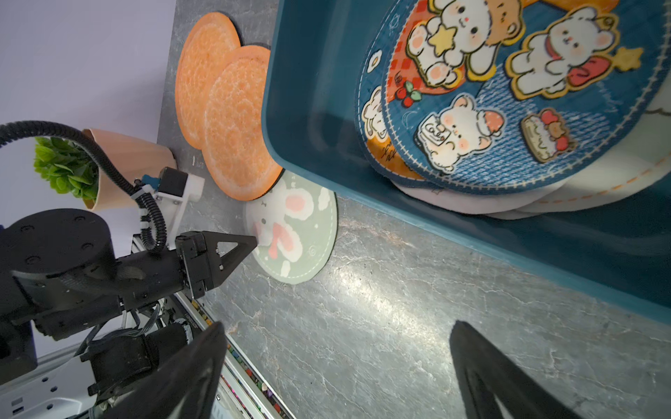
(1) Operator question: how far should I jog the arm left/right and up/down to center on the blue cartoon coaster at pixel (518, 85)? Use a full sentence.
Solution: Before approaching the blue cartoon coaster at pixel (518, 85), the arm must first move 12.9 centimeters right and 8.5 centimeters up.
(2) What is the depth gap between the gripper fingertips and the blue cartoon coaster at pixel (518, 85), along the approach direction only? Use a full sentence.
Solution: Projected onto the approach axis, the distance from the fingertips to the blue cartoon coaster at pixel (518, 85) comes to 12.4 centimeters.
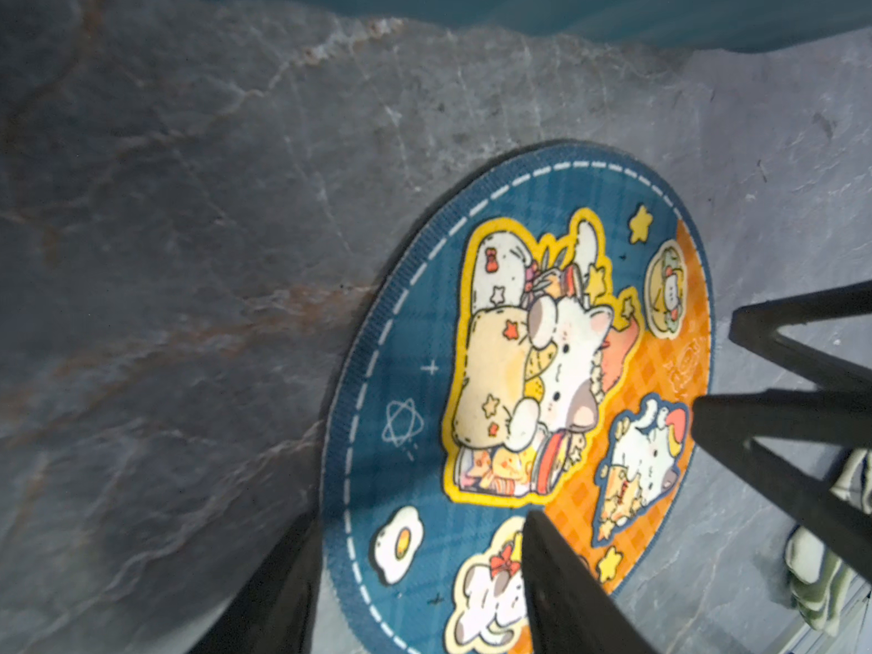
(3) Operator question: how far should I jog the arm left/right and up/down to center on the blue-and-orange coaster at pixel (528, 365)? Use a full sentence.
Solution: Before approaching the blue-and-orange coaster, the arm must first move 3.7 centimeters right and 2.4 centimeters up.
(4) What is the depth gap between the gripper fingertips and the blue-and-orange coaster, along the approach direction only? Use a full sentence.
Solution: Projected onto the approach axis, the distance from the fingertips to the blue-and-orange coaster comes to 3.6 centimeters.
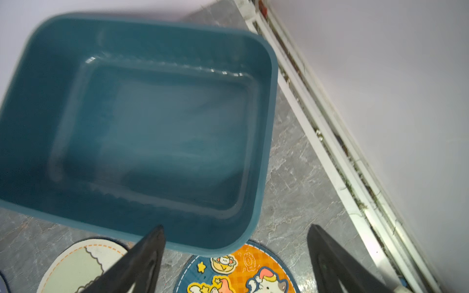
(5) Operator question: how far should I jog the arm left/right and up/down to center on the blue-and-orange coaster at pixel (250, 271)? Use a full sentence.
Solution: Before approaching the blue-and-orange coaster, the arm must first move 2.0 centimeters right and 15.9 centimeters down.
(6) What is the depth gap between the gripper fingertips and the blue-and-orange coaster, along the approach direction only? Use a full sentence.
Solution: Projected onto the approach axis, the distance from the fingertips to the blue-and-orange coaster comes to 6.7 centimeters.
